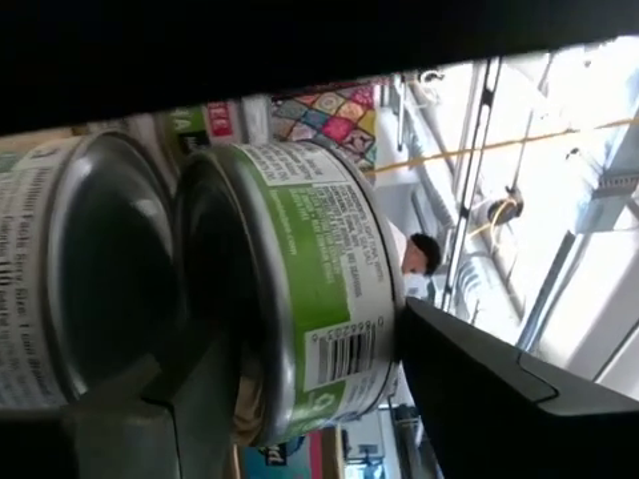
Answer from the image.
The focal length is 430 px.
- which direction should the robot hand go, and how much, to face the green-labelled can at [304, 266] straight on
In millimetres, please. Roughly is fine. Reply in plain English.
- Getting the TCP in line with the green-labelled can at [304, 266] takes 4 millimetres to the left and 20 millimetres up.
